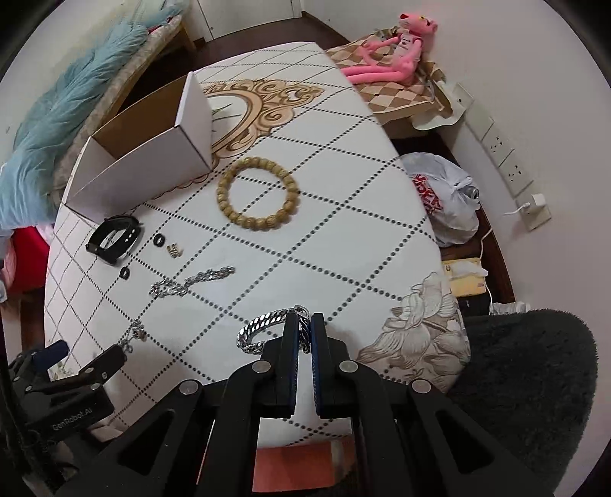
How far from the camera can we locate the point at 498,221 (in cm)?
47.9

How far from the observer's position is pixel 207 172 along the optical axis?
0.214 metres

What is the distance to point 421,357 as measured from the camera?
14.6 centimetres

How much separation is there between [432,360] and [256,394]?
0.452ft

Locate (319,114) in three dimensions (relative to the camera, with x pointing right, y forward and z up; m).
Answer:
(0.017, 0.224, 0.160)

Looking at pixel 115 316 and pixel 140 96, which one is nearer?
pixel 115 316

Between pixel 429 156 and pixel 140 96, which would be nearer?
pixel 429 156

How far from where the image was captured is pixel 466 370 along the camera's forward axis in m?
0.138

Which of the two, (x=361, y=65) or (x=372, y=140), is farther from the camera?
(x=361, y=65)

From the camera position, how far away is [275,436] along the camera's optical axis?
141 millimetres

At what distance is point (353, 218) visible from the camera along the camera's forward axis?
0.599 ft

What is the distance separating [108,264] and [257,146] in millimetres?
215

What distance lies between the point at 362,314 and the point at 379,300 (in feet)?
0.052

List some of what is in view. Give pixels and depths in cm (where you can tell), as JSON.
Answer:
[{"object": "white plastic bag", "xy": [447, 199], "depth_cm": 45.7}, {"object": "white checked cloth", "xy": [344, 237], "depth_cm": 17.9}, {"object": "thick silver chain bracelet", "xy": [264, 330]}, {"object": "pink plush toy", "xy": [393, 54]}, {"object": "beaded wooden bracelet", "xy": [258, 199]}, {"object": "dark fuzzy seat", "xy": [535, 375]}]

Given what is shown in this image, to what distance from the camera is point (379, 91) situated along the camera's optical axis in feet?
1.736

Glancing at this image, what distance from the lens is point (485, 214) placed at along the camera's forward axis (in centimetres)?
53.1

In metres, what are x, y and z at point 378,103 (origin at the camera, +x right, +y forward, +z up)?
(0.204, 0.519, 0.430)

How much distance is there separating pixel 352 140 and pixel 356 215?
0.085 meters
